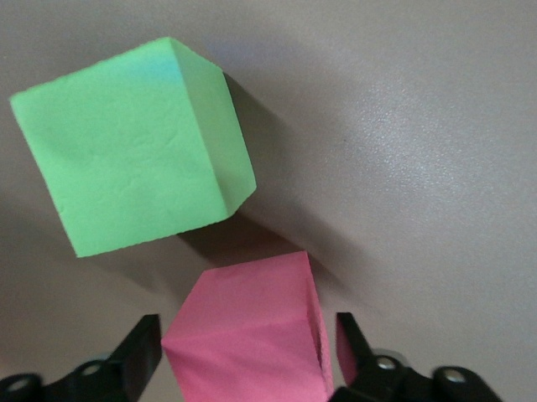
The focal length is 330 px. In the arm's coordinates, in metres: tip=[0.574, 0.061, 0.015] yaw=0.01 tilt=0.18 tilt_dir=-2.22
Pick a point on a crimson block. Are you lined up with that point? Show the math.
Crimson block: at (252, 331)
Going straight down, the gripper lands at: (249, 320)
Gap right in the image ≈ 0.009 m
Gap up in the image ≈ 0.027 m (as if seen from straight overhead; perspective puts the point's pixel below the landing spot)
Image right, in the arm's axes = (cos(yaw), sin(yaw)) = (cos(0.01), sin(0.01)) = (1.000, 0.010)
Image up, in the arm's axes = (-sin(yaw), cos(yaw)) = (-0.010, 1.000)
Move = gap right * image right + gap up * image up = 0.009 * (1.000, 0.010) + 0.027 * (-0.010, 1.000) = (0.009, 0.027) m
New position = tip + move = (0.574, 0.061) + (0.009, 0.027) = (0.583, 0.088) m
Distance to move = sqrt(0.009^2 + 0.027^2) = 0.028 m
Lined up (within 0.02 m)? 0.028 >= 0.02, so no
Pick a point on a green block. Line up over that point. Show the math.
Green block: at (127, 142)
Going straight down, the gripper lands at: (249, 320)
Gap right in the image ≈ -0.029 m
Gap up in the image ≈ 0.092 m
Image right, in the arm's axes = (cos(yaw), sin(yaw)) = (cos(0.01), sin(0.01)) = (1.000, 0.010)
Image up, in the arm's axes = (-sin(yaw), cos(yaw)) = (-0.010, 1.000)
Move = gap right * image right + gap up * image up = -0.029 * (1.000, 0.010) + 0.092 * (-0.010, 1.000) = (-0.030, 0.092) m
New position = tip + move = (0.574, 0.061) + (-0.030, 0.092) = (0.544, 0.153) m
Distance to move = sqrt((-0.030)^2 + 0.092^2) = 0.097 m
Already lined up (within 0.02 m)? 0.097 >= 0.02, so no
